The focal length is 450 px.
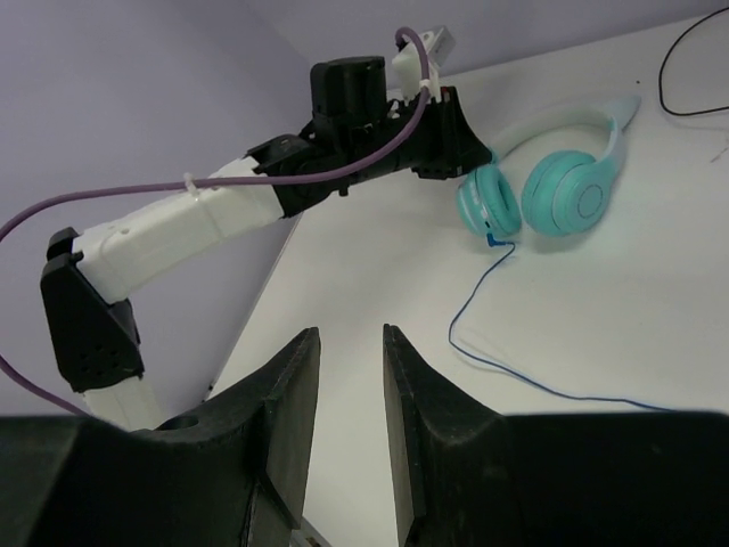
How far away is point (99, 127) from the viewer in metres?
0.698

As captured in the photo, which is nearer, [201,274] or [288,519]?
[288,519]

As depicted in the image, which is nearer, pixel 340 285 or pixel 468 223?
pixel 468 223

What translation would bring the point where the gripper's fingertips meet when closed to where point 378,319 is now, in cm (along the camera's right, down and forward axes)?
(2.1, 3.8, 46.1)

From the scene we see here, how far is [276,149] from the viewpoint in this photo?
421 mm

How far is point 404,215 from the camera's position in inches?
26.39

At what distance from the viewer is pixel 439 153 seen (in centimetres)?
48.3

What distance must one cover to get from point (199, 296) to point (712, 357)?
2.511 ft

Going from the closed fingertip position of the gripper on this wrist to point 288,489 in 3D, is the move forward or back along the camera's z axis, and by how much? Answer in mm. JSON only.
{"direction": "back", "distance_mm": 58}

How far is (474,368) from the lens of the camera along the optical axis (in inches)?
18.91

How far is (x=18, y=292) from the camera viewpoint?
2.200 ft

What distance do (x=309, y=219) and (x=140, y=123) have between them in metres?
0.322

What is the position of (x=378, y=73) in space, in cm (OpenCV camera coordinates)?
(1.1, -18.5, 40.8)

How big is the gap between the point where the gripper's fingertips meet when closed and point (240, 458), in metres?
0.091

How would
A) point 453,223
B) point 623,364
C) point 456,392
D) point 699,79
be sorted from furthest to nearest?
point 453,223
point 699,79
point 623,364
point 456,392

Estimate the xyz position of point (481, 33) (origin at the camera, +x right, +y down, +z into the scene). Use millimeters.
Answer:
(170, -362, 664)

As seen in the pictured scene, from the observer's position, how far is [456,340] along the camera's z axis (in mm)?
513

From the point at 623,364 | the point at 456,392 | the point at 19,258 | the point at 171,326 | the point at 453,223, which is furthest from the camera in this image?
the point at 171,326

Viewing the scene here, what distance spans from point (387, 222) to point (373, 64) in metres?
0.310

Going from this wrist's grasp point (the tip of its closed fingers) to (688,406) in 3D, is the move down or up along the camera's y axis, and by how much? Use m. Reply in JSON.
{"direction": "down", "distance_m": 0.080}

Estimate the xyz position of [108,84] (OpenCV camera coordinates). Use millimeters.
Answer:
(-403, -300, 695)

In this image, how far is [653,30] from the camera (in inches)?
20.59

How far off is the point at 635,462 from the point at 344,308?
63.9 cm

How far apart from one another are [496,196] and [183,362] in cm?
65.5

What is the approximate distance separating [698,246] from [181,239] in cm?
45.3

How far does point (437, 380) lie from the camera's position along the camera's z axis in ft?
0.319
